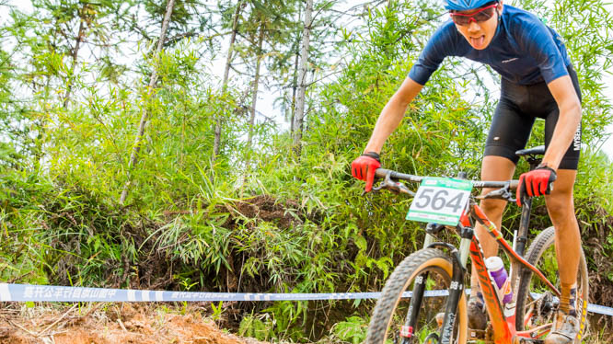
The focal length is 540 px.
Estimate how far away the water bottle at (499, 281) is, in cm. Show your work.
Edges: (489, 256), (509, 304)
Actual size: about 24.9 cm
Size in pixels = sqrt((509 - 489)^2 + (304 - 256)^2) = 52 px
Distance = focal length * actual size / size in pixels = 540 * 24.9 / 52 = 258.6 cm
